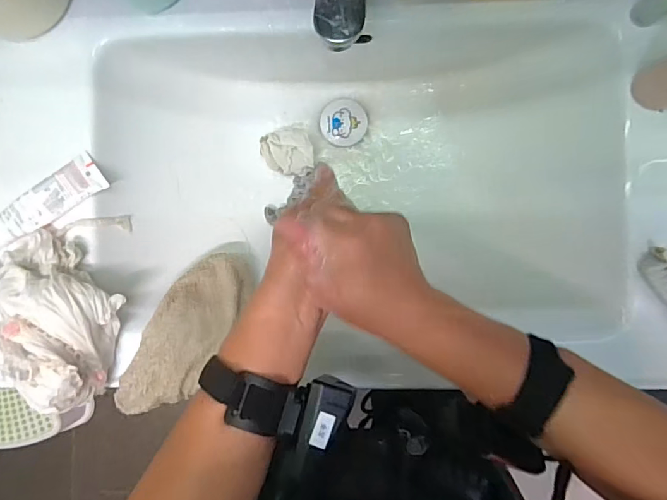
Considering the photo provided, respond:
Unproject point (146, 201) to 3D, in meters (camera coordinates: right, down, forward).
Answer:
(-0.226, -0.059, 0.533)

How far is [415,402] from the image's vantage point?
0.469m

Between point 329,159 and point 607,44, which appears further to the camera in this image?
point 329,159

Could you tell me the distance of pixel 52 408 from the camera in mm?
415

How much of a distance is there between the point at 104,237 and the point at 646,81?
0.564 metres

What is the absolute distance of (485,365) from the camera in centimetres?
32.5

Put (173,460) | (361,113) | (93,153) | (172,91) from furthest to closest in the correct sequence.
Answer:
(361,113) → (172,91) → (93,153) → (173,460)

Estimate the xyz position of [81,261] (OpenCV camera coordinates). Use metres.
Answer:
(-0.267, 0.011, 0.470)

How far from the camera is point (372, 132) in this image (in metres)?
0.615

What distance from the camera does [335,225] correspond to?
31.4 centimetres

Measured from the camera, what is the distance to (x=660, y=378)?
500 mm

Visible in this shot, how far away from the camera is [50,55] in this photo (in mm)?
468

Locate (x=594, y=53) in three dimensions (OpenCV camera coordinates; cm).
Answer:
(27.7, -21.2, 49.6)

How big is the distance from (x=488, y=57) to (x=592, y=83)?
0.125m

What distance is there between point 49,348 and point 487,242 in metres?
0.487

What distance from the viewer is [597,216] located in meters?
0.500

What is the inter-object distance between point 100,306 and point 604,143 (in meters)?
0.544

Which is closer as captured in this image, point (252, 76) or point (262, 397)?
point (262, 397)

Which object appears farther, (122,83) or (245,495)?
(122,83)

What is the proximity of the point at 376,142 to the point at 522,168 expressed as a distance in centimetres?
18.3

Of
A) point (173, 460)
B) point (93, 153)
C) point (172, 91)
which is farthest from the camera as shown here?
point (172, 91)

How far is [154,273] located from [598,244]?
490 mm

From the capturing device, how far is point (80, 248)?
0.470 m
